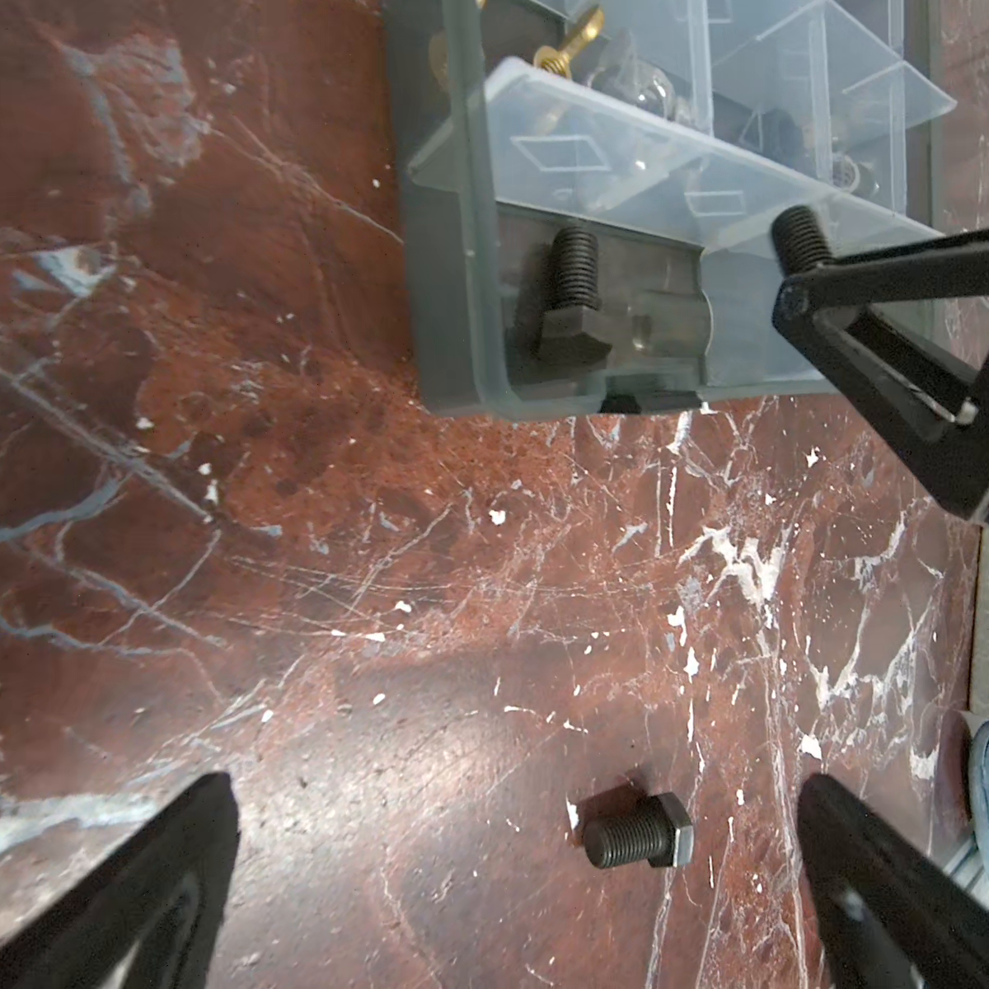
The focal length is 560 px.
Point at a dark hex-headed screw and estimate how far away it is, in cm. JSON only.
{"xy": [654, 832], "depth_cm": 21.5}
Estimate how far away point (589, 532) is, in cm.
21.4
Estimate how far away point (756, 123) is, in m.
0.219
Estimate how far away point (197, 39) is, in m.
0.133
